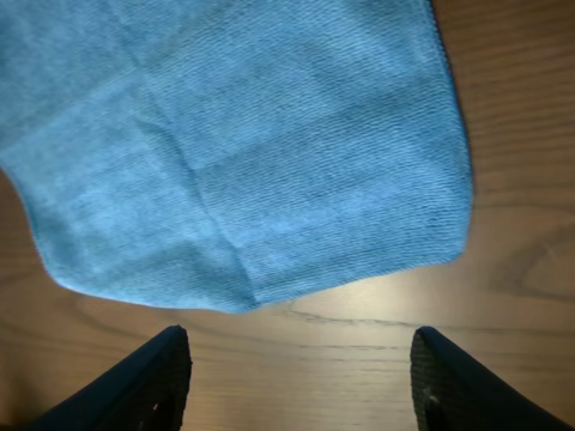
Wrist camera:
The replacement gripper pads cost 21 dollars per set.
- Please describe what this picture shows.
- The picture shows a creased piece of fabric lying flat on a tabletop, with two dark gripper fingers visible at the lower edge.
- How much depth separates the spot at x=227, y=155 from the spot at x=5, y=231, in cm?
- 8.5 cm
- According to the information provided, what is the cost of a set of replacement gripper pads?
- 21 dollars
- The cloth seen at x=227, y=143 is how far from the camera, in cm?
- 22.9 cm
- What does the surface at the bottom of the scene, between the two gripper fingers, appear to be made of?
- Wood or wood-effect material
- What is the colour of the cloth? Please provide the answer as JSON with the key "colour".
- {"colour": "blue"}
